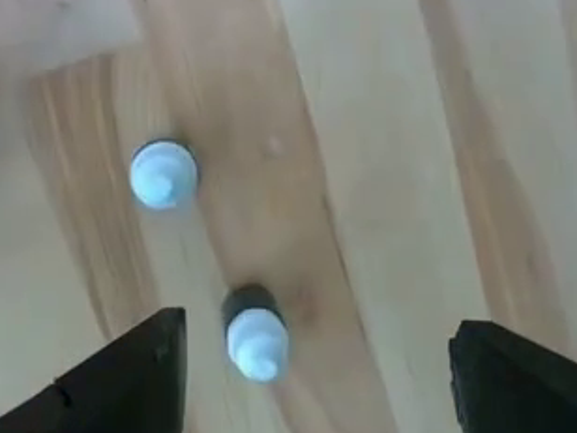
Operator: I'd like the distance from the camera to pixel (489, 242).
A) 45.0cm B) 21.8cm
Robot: B
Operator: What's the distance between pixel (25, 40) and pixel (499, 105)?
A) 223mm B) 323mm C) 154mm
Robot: C
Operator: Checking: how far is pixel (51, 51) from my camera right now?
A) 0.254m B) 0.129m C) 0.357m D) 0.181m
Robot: D
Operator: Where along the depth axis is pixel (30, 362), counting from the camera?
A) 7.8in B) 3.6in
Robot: A
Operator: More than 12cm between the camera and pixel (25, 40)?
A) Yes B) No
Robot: A
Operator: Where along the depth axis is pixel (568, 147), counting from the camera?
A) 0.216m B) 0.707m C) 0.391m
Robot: A
